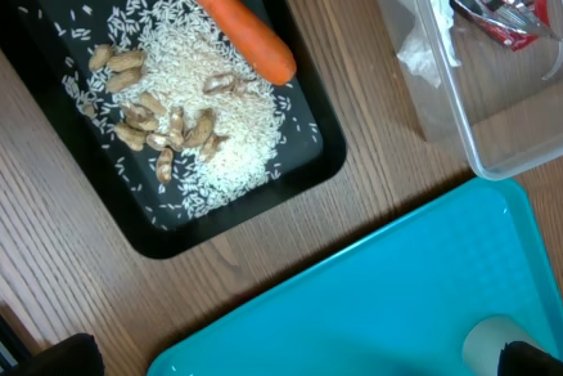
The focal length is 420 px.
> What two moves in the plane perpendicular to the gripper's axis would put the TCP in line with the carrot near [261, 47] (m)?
left: 0.029m, then up: 0.044m
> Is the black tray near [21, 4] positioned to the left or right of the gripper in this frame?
left
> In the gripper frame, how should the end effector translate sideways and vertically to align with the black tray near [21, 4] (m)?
left: 0.200m, then up: 0.074m
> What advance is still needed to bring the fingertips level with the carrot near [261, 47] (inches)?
10.2in
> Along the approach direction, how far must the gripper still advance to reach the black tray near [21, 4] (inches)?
10.2in
